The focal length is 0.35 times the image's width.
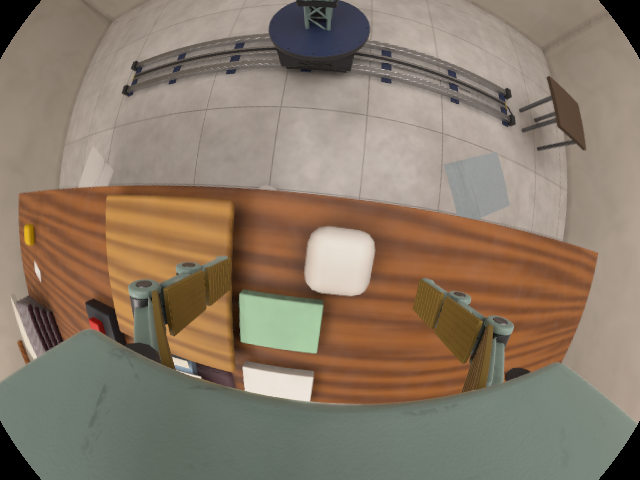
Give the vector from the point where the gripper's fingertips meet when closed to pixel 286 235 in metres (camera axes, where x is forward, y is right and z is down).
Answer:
(0.152, -0.057, -0.049)

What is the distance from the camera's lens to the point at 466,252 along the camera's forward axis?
35.0 centimetres

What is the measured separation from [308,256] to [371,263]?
90 mm

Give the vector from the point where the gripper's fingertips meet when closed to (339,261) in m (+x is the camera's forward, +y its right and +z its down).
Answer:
(0.101, 0.022, -0.013)

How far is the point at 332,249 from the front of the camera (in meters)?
0.29

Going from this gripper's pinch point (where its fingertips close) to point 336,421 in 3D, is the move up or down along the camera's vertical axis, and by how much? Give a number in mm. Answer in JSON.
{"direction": "up", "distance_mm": 17}

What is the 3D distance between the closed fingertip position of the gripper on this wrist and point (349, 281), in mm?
113

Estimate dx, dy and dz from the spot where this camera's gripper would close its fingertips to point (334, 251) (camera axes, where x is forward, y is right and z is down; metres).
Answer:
(0.099, 0.015, -0.026)

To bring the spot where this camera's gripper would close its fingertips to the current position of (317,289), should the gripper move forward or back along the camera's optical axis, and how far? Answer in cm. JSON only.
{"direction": "forward", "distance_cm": 11.6}

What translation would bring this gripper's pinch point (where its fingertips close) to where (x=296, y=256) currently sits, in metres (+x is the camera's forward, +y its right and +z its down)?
(0.157, -0.042, -0.015)

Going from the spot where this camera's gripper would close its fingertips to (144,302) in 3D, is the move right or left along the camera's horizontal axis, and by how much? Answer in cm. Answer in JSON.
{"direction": "left", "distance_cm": 10.0}

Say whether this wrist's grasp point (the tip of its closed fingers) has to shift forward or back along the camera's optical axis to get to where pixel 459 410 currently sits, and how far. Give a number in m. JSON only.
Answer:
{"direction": "back", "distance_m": 0.173}

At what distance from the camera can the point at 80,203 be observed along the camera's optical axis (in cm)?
33.8

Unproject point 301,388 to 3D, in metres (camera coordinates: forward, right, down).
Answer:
(0.369, -0.037, 0.293)

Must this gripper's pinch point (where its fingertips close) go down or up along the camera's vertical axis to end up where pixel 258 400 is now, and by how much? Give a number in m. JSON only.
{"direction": "up", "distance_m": 0.019}

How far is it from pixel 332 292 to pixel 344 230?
91mm

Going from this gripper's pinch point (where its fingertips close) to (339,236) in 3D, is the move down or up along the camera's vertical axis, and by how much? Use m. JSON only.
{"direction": "up", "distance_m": 0.046}

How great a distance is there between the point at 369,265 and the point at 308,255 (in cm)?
8.7

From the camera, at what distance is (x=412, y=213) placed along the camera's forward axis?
0.34 meters

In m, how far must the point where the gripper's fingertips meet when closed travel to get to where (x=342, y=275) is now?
0.11
